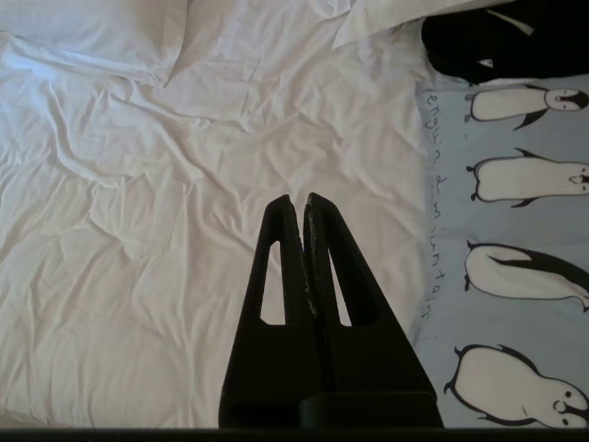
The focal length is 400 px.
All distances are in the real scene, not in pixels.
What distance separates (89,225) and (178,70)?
371mm

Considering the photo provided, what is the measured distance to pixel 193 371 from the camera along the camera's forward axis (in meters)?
0.564

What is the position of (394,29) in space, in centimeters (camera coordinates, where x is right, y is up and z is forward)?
(18.8, 36.1, 75.4)

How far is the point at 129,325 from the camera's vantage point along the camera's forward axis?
2.002 feet

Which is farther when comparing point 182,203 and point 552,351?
point 182,203

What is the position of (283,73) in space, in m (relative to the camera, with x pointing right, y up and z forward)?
(-0.023, 0.284, 0.763)

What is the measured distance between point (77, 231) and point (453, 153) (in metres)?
0.643

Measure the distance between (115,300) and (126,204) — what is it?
17.9 cm

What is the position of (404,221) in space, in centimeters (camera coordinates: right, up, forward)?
(16.4, -0.1, 60.1)

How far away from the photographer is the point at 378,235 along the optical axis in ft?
1.966

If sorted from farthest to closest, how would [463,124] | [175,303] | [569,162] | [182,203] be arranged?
1. [182,203]
2. [175,303]
3. [463,124]
4. [569,162]

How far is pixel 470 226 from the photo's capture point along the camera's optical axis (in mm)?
466

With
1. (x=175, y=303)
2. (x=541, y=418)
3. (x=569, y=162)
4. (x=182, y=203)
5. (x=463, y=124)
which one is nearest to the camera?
(x=541, y=418)

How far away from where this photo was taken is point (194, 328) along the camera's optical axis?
58.8cm

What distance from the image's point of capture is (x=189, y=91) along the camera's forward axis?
79.0cm

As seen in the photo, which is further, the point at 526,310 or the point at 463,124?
the point at 463,124

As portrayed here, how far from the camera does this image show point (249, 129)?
0.723 meters

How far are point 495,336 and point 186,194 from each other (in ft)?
1.680

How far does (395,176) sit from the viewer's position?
634 millimetres

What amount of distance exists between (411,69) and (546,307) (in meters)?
0.482

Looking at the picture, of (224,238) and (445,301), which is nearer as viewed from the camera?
(445,301)

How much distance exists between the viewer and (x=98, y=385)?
58.2cm

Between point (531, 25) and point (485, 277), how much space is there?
0.448m
